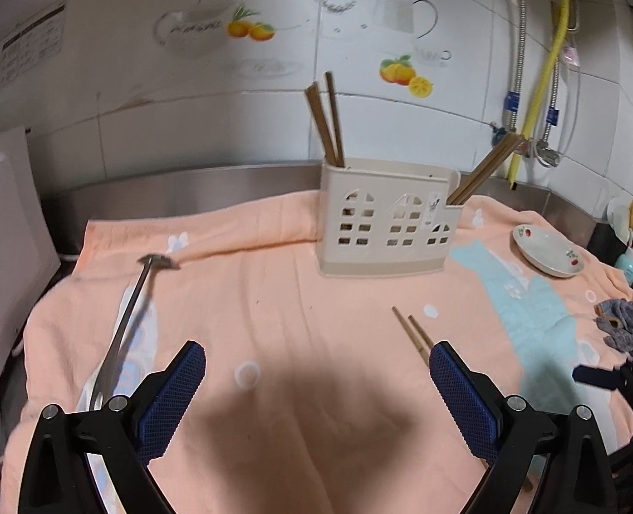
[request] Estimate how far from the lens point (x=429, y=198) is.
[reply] Approximately 31.1 centimetres.
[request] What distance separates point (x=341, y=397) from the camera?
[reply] Close to 21.7 centimetres.
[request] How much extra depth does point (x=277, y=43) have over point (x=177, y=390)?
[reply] Around 22.1 centimetres, I think.
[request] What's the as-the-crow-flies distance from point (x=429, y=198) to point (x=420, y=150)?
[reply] About 17.8 centimetres apart.
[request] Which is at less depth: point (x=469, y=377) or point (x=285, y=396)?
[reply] Looks like point (x=469, y=377).
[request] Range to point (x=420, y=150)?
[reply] About 43.8 centimetres from the camera.
